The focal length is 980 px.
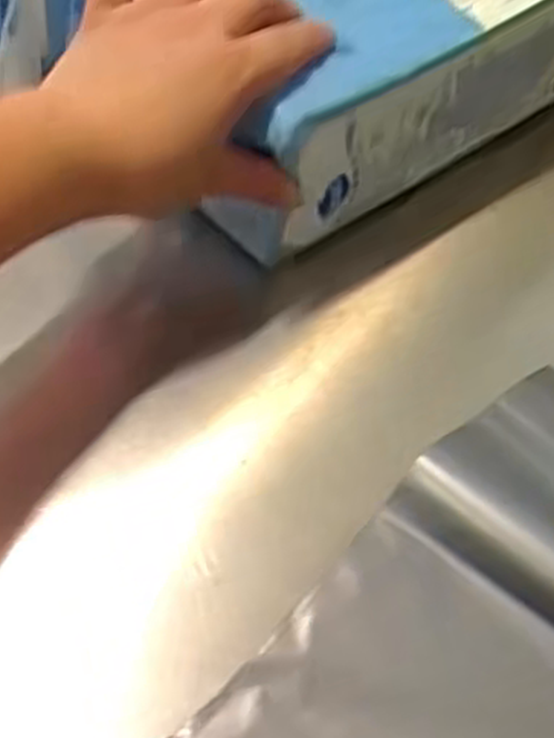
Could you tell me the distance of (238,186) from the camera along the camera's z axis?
1.535 feet

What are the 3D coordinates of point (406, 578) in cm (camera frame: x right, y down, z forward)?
(5.1, 8.4, 38.8)

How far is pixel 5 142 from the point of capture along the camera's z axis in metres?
0.375

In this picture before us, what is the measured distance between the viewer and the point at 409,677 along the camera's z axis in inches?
14.54

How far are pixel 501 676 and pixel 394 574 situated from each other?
0.056m

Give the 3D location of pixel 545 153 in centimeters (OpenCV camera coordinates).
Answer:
(16.1, -12.7, 65.3)

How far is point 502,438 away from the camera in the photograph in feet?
1.419

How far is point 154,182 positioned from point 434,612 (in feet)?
0.687

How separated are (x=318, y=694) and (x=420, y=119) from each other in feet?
0.976

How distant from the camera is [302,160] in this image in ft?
1.564

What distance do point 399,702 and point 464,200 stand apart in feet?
1.090

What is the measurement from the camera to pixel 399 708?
0.363m

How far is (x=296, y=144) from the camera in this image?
469mm

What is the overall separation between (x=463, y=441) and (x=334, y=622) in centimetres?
10.2

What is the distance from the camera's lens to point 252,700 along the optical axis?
353mm

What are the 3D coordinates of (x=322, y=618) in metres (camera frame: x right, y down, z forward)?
(0.018, 0.097, 0.373)

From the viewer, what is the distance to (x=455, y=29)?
20.26 inches
